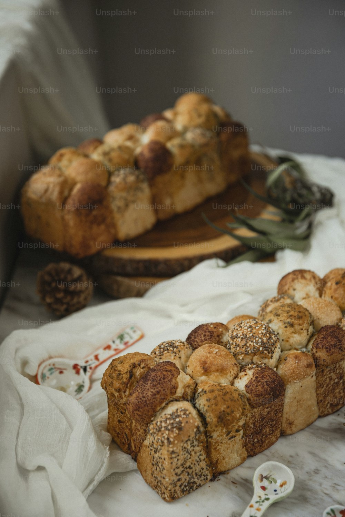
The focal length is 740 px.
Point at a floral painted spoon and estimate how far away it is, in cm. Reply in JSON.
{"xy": [84, 368], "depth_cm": 69.3}
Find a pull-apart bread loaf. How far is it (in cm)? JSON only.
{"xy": [134, 176], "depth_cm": 87.0}
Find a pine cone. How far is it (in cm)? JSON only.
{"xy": [64, 288], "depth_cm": 81.1}
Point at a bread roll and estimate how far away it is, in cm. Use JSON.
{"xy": [175, 452], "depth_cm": 54.3}
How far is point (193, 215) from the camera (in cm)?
94.9
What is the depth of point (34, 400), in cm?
61.3
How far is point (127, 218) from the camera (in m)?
0.88
